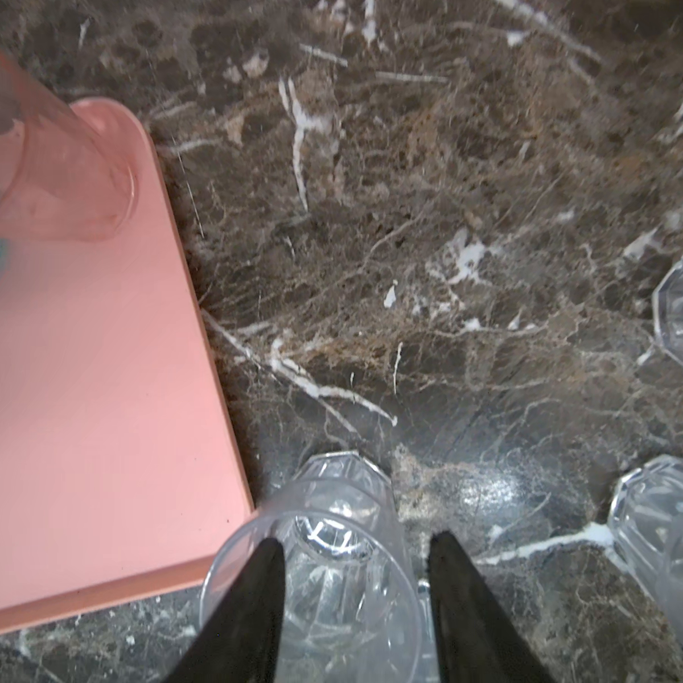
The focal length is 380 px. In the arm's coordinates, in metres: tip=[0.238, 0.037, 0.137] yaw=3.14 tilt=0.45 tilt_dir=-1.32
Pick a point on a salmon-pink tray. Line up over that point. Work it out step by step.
Salmon-pink tray: pixel (29, 487)
Going straight down, the gripper lands at: (380, 424)
Gap right in the image: about -0.224 m
Gap up in the image: about -0.041 m
Image right, in the arm's axes = (cos(yaw), sin(yaw)) = (cos(3.14), sin(3.14)) = (-1.000, 0.002)
Image up, in the arm's axes = (-sin(yaw), cos(yaw)) = (-0.002, -1.000)
Move = gap right * image right + gap up * image up = -0.224 * (-1.000, 0.002) + (-0.041) * (-0.002, -1.000) = (0.224, 0.041) m
Target = tip + move = (0.238, 0.037) + (0.224, 0.041) = (0.462, 0.078) m
Length of the move = sqrt(0.224^2 + 0.041^2) = 0.228 m
Already lined up (within 0.02 m)? 0.228 >= 0.02, so no
